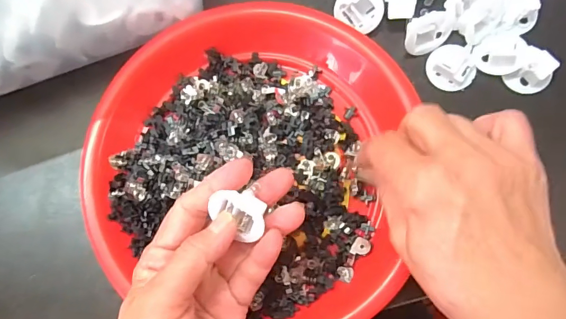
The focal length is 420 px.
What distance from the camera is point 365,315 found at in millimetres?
264

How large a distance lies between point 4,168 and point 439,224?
0.311 m

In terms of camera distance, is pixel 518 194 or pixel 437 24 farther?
pixel 437 24

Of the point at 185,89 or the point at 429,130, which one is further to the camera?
the point at 185,89

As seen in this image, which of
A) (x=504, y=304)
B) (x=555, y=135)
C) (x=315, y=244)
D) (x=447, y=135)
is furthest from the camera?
(x=555, y=135)

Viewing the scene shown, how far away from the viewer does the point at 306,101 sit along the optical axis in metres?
0.304

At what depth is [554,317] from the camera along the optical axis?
0.195 meters

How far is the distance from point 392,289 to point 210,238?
0.124 metres

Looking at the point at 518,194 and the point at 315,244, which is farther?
the point at 315,244

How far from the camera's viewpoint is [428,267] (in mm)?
209

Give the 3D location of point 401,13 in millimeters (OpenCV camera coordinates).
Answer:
(84, -104, 315)

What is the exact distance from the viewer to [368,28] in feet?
1.017

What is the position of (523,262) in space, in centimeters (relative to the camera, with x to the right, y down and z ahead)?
(10.7, 4.6, 19.5)

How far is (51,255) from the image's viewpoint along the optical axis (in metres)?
0.301

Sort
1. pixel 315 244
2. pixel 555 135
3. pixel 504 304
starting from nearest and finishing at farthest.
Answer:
pixel 504 304
pixel 315 244
pixel 555 135

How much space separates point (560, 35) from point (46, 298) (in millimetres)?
502

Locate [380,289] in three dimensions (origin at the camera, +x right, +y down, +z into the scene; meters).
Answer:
(0.061, 0.082, 0.267)

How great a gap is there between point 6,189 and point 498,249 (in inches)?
13.05

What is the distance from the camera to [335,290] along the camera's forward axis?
0.278m

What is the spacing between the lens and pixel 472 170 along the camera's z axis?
0.200 m

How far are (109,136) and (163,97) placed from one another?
48 millimetres

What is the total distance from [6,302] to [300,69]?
0.277m

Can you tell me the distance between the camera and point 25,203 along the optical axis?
0.311 m
